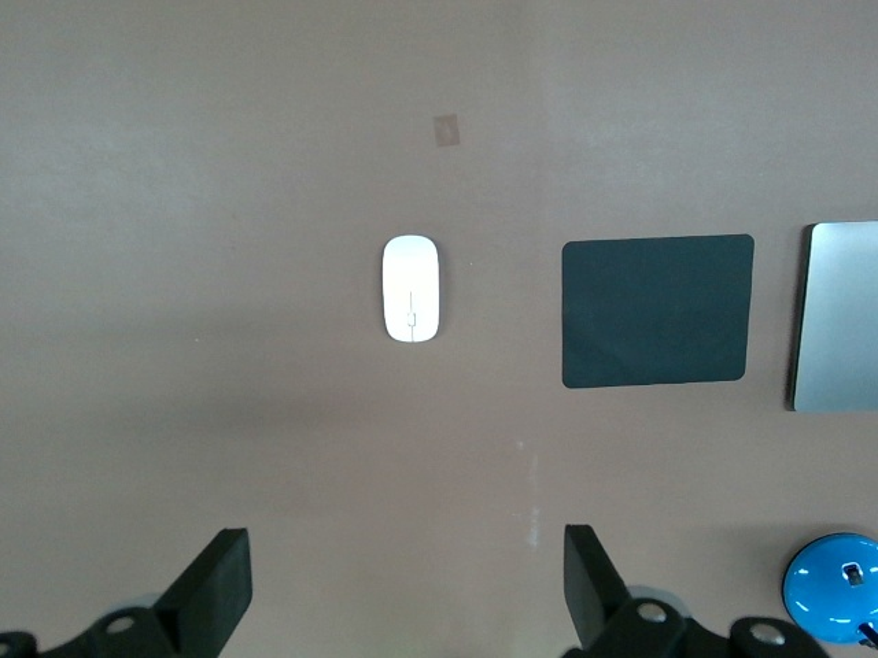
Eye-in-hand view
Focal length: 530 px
Q: remaining TCP advance to the white mouse seen at 409,270? Round it.
A: 40 cm
Q: Which way is the white mouse seen at 409,270 from the gripper, left or right?
A: left
Q: Homework: given the wrist camera view, must the robot's hand move up or down to point directly at the white mouse seen at 409,270?
A: up
